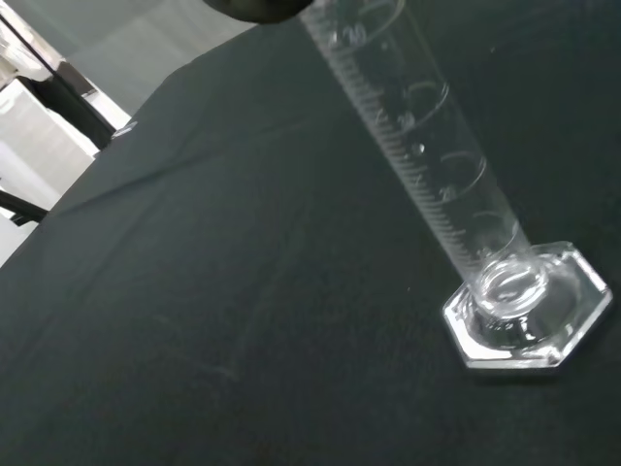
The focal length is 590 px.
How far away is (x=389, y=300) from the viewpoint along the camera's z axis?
0.284 m

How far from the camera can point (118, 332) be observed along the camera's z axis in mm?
416

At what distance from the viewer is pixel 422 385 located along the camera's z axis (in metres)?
0.238

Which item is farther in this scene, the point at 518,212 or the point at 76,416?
the point at 76,416

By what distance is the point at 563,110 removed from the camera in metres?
0.315

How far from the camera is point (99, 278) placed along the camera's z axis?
50.8 centimetres

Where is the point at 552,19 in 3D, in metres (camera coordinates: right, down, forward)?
(0.156, -0.139, 0.389)

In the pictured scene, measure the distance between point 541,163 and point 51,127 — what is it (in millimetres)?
2644

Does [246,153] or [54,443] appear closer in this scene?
[54,443]

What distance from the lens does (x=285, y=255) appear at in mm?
365

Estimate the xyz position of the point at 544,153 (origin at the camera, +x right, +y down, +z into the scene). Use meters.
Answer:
(0.115, -0.040, 0.298)

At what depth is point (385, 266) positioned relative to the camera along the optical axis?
304mm

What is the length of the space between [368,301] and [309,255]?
0.226 feet

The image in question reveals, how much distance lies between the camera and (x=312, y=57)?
61.2cm

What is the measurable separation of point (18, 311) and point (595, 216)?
0.505 m

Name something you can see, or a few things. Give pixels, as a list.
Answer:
- cylinder (426, 165)

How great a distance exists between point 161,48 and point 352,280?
1833 mm

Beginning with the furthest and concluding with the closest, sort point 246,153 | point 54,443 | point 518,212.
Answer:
point 246,153 > point 54,443 > point 518,212
